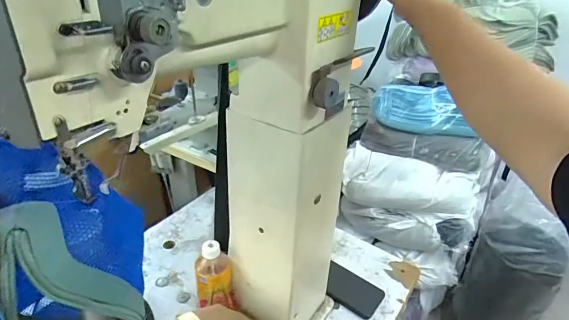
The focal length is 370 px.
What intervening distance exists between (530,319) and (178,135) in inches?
50.07

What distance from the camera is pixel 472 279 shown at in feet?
4.632

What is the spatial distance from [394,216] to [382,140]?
29.9 centimetres

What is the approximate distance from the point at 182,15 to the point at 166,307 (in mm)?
653

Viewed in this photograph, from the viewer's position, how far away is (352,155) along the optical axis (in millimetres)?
1506

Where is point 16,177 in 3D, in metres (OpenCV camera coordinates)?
(-0.237, 0.016, 0.326)

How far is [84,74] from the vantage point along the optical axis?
10.01 inches

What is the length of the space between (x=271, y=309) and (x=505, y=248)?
90.9 cm

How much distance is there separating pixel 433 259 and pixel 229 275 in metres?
1.001

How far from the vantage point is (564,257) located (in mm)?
1138

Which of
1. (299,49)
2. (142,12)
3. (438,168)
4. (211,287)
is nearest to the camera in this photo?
(142,12)

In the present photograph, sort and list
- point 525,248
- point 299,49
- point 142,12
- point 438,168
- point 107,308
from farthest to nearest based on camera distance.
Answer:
point 438,168
point 525,248
point 299,49
point 107,308
point 142,12

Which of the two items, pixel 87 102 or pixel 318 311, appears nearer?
pixel 87 102

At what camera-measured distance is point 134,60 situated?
10.28 inches

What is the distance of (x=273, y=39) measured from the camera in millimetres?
407

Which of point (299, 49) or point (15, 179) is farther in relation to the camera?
point (299, 49)

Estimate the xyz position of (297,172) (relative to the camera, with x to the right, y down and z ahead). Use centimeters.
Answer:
(1.8, 1.7, 52.3)

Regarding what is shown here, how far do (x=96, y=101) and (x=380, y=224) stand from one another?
1327mm

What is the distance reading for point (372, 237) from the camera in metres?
1.480

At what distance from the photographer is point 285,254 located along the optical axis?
0.603 m

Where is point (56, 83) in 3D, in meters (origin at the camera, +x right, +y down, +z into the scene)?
(-0.149, -0.050, 0.241)

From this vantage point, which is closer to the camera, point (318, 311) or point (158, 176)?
point (318, 311)

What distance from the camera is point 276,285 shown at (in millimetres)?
642
